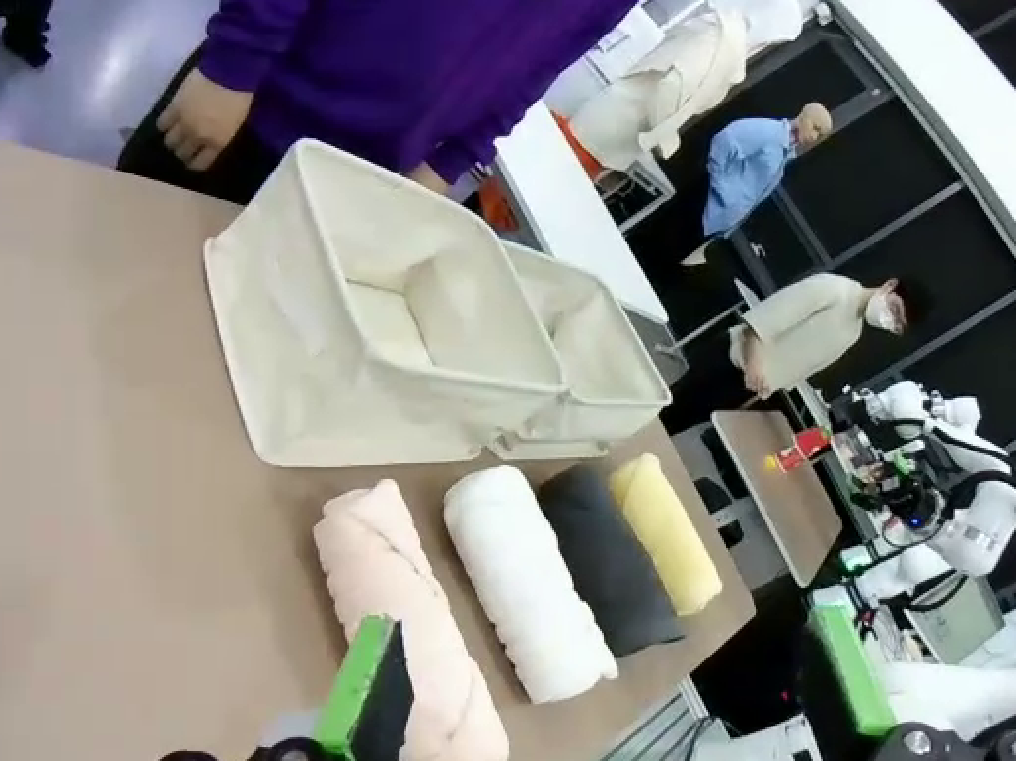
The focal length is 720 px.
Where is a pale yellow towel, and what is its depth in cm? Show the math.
Pixel: (644, 493)
Edges: (627, 463), (705, 605)
Size in pixels = √((705 - 627)² + (605 - 463)²) = 162 px
True size ≈ 21.0 cm
Depth = focal length × true size / size in pixels = 720 × 21.0 / 162 = 93.3 cm
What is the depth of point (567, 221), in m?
1.543
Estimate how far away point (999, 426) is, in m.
4.074
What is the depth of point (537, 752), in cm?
57.1
